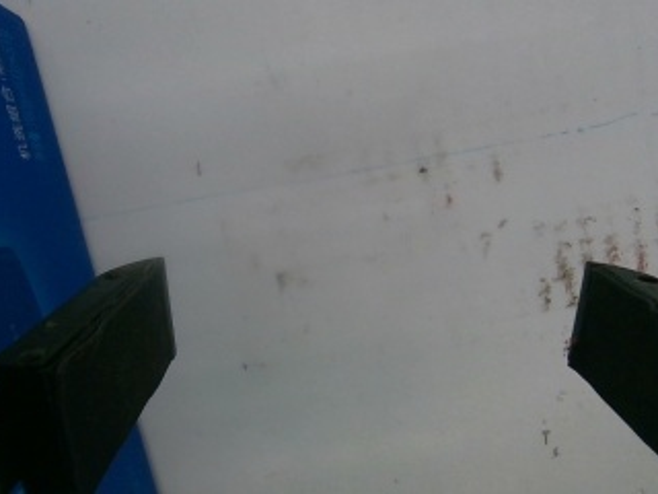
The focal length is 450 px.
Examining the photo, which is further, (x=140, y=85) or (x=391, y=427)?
(x=391, y=427)

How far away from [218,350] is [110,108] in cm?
11.3

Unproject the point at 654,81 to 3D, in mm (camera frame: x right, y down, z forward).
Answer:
(138, -70, 189)

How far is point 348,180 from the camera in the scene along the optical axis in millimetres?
190

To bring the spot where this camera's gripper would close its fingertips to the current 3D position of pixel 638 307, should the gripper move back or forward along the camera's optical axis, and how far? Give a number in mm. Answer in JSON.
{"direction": "back", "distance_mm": 40}

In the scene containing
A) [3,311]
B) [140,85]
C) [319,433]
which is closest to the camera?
[3,311]

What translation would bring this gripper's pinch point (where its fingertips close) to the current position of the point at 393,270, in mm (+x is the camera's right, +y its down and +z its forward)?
(20, 3, 82)

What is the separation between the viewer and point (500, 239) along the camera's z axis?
0.196 meters

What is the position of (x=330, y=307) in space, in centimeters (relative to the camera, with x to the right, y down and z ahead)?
(0.0, 2.7, 19.7)

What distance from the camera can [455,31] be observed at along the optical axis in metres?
0.183

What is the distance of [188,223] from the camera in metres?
0.191

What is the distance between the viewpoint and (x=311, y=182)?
0.190m

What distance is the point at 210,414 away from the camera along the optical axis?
0.203m

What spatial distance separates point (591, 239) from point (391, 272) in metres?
0.089

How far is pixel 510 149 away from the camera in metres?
0.190

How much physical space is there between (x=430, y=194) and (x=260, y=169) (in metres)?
0.073

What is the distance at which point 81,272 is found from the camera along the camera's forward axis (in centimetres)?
18.1

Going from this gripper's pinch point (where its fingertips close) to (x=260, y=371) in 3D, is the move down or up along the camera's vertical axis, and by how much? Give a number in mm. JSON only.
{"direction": "down", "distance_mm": 48}

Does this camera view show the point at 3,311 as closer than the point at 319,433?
Yes

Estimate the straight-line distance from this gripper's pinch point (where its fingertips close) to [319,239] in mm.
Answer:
81

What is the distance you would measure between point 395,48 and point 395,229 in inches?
2.95

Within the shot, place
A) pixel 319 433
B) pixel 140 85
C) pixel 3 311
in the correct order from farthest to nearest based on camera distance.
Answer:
pixel 319 433, pixel 140 85, pixel 3 311

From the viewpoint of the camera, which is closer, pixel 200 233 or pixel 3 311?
pixel 3 311

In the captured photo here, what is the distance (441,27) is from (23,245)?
17.7 cm

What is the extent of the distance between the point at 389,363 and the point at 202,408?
0.088 metres

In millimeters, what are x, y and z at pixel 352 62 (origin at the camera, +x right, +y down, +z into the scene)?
(10, -76, 184)

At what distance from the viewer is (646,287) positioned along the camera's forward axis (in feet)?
0.248
